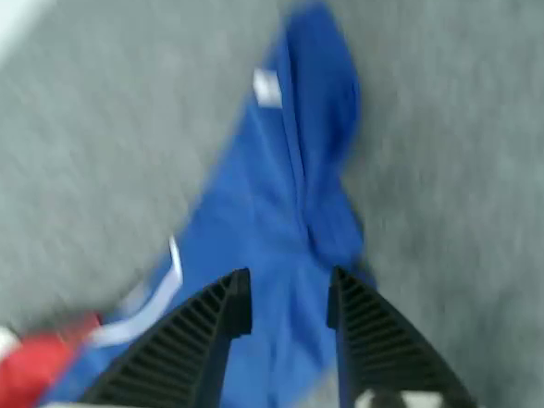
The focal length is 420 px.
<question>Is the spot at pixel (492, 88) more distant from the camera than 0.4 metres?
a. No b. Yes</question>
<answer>a</answer>
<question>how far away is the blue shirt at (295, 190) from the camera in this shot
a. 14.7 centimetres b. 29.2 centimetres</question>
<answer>b</answer>
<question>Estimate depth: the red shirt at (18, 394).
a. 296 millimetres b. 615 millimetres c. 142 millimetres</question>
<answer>a</answer>
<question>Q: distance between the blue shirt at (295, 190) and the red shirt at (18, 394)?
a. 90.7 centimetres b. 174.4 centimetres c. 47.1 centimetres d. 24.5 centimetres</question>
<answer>d</answer>
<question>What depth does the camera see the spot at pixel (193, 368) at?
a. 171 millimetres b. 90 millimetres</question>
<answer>b</answer>
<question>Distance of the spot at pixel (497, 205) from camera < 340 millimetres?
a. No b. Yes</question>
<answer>b</answer>
